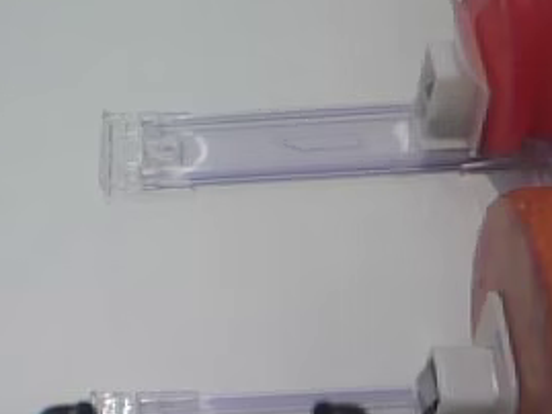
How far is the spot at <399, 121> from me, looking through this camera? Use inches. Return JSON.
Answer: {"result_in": 16.1}
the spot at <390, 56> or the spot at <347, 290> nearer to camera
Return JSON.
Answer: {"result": "spot at <347, 290>"}
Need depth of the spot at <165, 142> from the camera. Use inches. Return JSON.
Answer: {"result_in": 15.9}
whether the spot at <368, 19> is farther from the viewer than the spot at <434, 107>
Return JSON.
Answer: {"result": true}
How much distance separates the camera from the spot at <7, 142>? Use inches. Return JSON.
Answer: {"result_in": 16.0}
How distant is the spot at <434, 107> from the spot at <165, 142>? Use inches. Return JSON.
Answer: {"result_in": 4.2}
